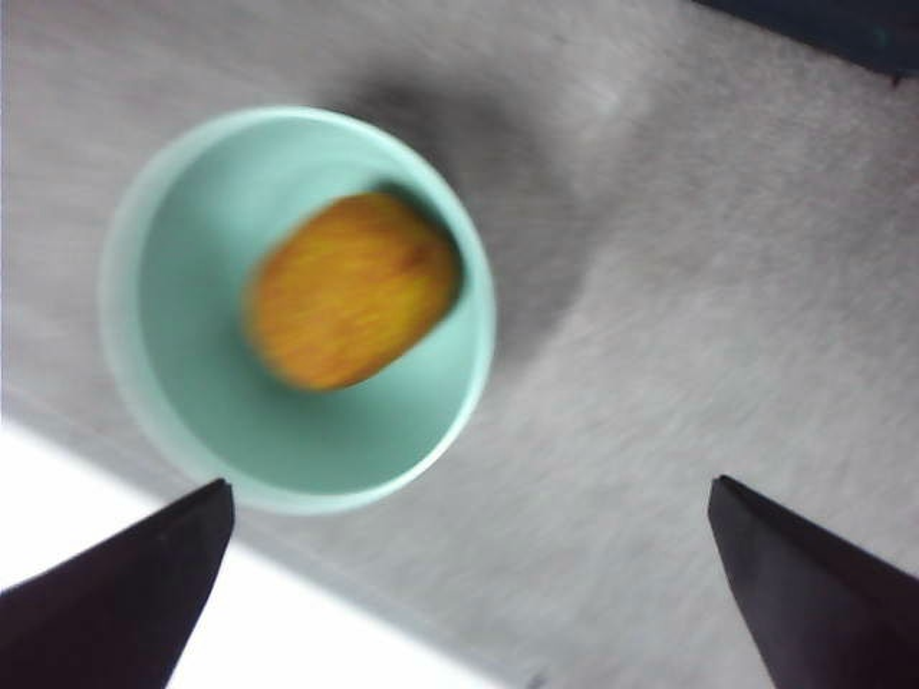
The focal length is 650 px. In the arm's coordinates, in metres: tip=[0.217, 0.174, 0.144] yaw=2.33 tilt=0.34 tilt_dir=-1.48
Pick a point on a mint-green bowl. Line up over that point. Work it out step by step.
Mint-green bowl: pixel (224, 190)
Where the gripper would land: (558, 374)
Gap right in the image ≈ -0.106 m
Gap up in the image ≈ 0.063 m
Image right, in the arm's axes = (cos(yaw), sin(yaw)) = (cos(2.33), sin(2.33)) = (-0.688, 0.725)
Image up, in the arm's axes = (-sin(yaw), cos(yaw)) = (-0.725, -0.688)
Move = gap right × image right + gap up × image up = -0.106 × (-0.688, 0.725) + 0.063 × (-0.725, -0.688) = (0.027, -0.120) m
Target = tip + move = (0.217, 0.174) + (0.027, -0.120) = (0.244, 0.054) m
Distance to move = √(0.027² + (-0.120)²) = 0.123 m
Lined up already (within 0.02 m)? 0.123 ≥ 0.02, so no
